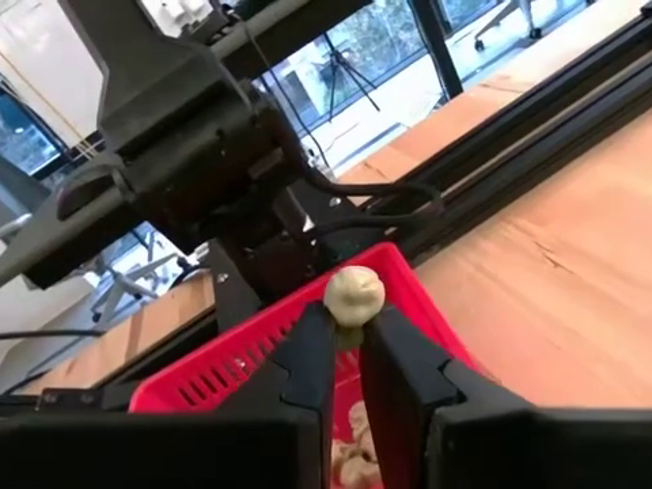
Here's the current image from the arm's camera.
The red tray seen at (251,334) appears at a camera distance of 21.8 cm.
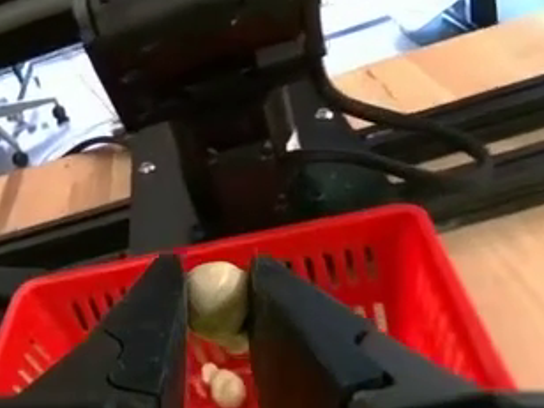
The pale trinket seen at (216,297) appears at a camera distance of 10.0 cm.
